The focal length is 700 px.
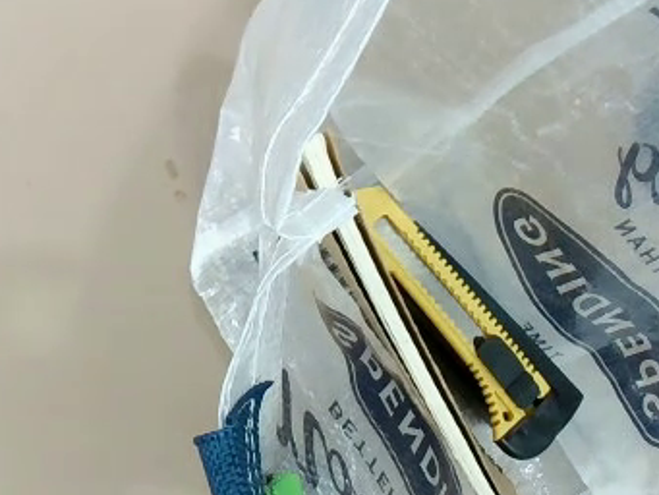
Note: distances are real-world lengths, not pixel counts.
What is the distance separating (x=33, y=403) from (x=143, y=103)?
0.532ft

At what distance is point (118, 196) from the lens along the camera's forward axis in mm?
341

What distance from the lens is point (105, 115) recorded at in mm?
343

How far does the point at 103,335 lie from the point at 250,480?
0.773ft

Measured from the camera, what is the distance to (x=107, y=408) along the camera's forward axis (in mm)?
331

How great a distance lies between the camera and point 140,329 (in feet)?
1.109

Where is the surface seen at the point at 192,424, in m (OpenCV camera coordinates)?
(-0.069, 0.088, 0.339)

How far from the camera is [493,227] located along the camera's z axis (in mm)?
330

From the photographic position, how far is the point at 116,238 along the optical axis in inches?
13.36

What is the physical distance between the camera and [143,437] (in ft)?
1.093

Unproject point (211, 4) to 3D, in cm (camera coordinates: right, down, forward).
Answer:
(-6.1, -13.1, 35.9)

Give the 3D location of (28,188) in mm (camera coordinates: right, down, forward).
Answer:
(-151, -33, 332)

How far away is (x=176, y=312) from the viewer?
13.48 inches

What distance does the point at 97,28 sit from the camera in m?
0.345
